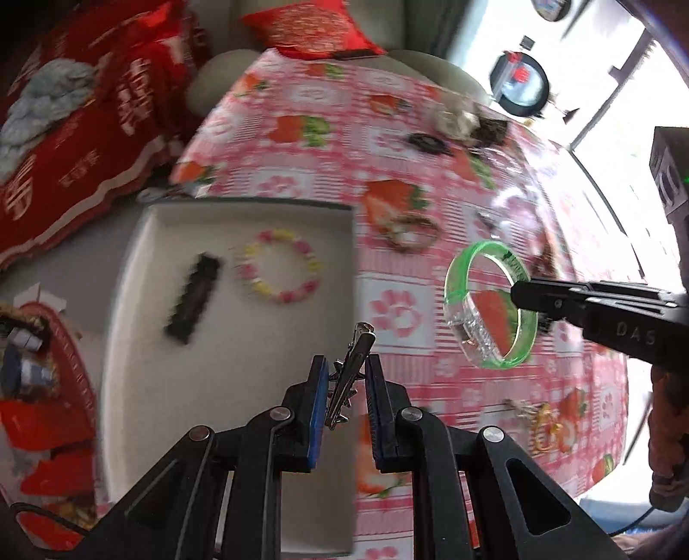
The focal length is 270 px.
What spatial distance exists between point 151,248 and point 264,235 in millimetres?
123

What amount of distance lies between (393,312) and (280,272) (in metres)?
0.107

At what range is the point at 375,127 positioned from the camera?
0.337m

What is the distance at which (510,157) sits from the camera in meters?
0.383

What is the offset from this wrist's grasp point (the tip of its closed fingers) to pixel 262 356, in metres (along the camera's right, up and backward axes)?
(-0.068, -0.014, -0.070)

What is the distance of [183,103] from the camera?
1.808 feet

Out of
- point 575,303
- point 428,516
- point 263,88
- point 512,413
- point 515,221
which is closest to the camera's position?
point 428,516

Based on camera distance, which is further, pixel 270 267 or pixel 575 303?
pixel 270 267

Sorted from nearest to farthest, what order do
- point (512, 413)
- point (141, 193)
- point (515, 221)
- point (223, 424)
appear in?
point (223, 424), point (512, 413), point (141, 193), point (515, 221)

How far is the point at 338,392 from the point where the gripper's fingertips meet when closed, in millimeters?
15

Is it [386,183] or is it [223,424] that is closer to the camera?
[223,424]

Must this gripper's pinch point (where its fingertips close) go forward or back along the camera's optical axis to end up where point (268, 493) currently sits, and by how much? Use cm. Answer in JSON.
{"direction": "back", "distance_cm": 8.2}

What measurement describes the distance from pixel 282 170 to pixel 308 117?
0.418 ft

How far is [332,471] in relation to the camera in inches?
6.95

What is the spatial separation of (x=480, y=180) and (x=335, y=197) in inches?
8.99

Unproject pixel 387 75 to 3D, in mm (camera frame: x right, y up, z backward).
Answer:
(87, 480, -429)

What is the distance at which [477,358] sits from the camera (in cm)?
12.9

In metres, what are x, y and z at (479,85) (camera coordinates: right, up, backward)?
(0.477, 0.760, -0.648)

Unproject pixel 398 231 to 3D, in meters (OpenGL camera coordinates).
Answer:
(0.054, 0.066, -0.270)

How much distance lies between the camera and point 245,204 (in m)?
0.223

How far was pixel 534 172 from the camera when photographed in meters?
0.387

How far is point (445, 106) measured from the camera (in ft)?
1.169

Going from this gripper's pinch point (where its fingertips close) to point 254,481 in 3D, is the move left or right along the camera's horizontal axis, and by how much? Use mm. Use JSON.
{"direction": "left", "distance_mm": 23}

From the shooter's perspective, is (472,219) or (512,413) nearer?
(512,413)

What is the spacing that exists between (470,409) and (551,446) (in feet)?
0.487

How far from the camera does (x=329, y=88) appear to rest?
372 millimetres

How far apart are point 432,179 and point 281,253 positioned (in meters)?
0.219
